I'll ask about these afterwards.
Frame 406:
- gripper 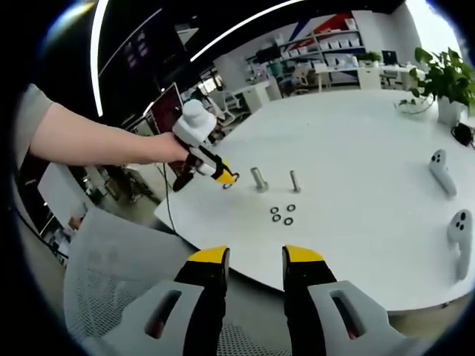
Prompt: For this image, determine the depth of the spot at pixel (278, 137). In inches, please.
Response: 23.8 in.

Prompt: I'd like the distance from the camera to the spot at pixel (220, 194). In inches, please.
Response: 18.7 in.

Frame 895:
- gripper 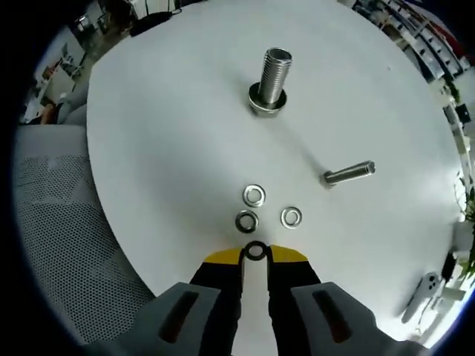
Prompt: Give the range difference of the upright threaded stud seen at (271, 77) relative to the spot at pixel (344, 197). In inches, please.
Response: -1.4 in.

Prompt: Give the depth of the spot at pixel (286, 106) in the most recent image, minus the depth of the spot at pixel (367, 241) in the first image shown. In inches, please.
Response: -1.8 in.

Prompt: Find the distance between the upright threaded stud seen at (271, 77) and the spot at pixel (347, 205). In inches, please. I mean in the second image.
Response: 5.3 in.

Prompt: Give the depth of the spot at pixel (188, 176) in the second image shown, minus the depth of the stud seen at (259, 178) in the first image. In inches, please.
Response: -10.1 in.

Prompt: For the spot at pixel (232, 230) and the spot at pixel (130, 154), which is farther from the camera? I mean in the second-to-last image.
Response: The spot at pixel (232, 230).

